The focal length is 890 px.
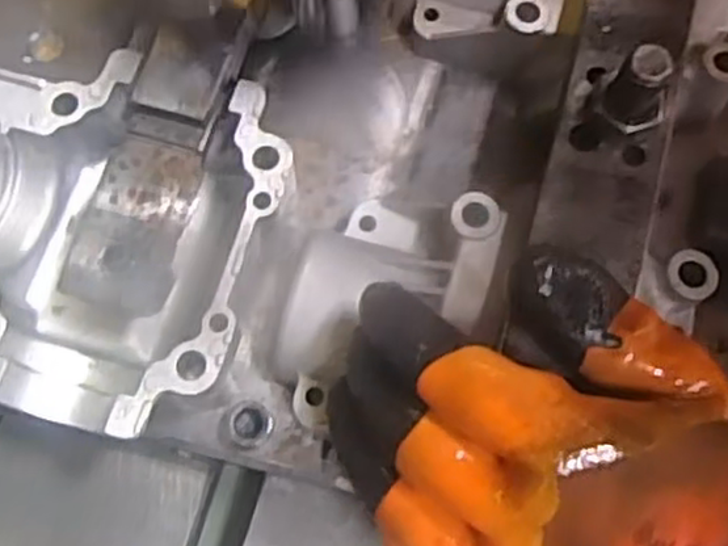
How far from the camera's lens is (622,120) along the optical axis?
0.30 metres

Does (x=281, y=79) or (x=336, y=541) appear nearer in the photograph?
(x=336, y=541)

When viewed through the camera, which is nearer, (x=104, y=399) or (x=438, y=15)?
(x=104, y=399)

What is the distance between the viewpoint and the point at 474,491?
0.26 meters

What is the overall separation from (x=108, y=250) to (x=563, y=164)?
0.532 feet

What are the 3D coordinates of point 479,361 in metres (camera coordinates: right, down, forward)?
(0.033, 0.025, 0.256)

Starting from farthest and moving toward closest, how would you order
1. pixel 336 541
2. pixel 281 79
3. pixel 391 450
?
pixel 281 79 > pixel 336 541 > pixel 391 450

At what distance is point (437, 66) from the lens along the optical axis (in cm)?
38.6

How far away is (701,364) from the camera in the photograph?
0.886 feet

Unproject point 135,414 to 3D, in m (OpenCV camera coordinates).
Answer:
(-0.076, 0.047, 0.304)

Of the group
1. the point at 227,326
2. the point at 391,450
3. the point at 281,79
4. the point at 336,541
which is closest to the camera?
the point at 391,450

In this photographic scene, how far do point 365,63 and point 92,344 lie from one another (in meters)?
0.16

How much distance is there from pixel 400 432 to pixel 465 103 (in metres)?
0.17

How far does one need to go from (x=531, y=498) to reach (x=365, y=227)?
134 mm

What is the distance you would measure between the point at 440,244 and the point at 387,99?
76 mm

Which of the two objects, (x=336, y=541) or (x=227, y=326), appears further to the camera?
(x=336, y=541)

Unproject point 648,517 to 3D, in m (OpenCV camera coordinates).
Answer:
(0.077, 0.066, 0.245)

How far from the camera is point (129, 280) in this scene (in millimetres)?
313

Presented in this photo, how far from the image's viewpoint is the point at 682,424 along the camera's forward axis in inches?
9.96

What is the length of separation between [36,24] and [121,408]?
219 millimetres

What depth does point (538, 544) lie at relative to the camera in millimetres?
252

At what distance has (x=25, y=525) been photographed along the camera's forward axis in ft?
1.16

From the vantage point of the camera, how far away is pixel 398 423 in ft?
0.89
